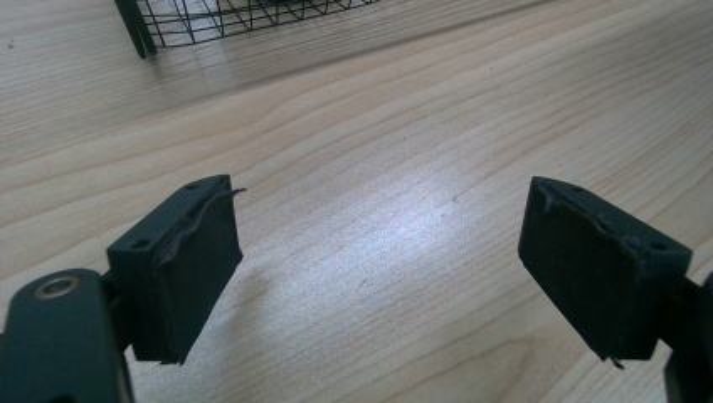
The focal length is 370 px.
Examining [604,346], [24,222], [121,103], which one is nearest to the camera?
[604,346]

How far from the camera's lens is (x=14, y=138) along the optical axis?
5.48 inches

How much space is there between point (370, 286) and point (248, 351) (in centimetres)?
4.3

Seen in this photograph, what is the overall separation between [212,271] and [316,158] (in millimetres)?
71

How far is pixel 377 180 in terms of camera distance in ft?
0.48

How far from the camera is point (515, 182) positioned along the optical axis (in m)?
0.15

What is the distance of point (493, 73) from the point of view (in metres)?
0.18

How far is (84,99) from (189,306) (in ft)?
0.41

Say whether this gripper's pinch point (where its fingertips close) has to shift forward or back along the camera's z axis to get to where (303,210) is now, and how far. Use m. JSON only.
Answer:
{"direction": "forward", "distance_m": 0.024}

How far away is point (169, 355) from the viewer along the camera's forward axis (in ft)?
0.24

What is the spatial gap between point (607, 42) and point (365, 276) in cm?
20.1

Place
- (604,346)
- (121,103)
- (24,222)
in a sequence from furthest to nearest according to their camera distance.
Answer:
(121,103) > (24,222) > (604,346)

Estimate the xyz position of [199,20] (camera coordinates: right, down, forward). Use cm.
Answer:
(-7.9, -9.1, 18.2)

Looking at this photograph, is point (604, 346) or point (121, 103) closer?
point (604, 346)

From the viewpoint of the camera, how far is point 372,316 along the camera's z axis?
0.390ft

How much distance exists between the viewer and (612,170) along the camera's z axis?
0.522 feet

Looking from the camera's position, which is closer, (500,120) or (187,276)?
(187,276)

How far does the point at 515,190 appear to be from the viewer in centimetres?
14.9

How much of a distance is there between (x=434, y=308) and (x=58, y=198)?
138 mm

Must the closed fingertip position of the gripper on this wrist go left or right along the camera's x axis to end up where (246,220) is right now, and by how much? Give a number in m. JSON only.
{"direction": "left", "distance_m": 0.050}

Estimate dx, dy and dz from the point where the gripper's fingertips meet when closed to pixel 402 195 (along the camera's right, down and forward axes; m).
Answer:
(0.008, -0.004, 0.031)

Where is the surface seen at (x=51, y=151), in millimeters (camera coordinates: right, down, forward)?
(-116, -19, 138)

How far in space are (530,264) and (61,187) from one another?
15.9cm

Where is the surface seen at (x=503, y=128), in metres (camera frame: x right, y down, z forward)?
(0.067, -0.034, 0.166)

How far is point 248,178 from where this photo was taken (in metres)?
0.14

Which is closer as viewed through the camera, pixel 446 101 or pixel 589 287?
pixel 589 287

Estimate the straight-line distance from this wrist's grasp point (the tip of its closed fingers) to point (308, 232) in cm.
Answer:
3.5
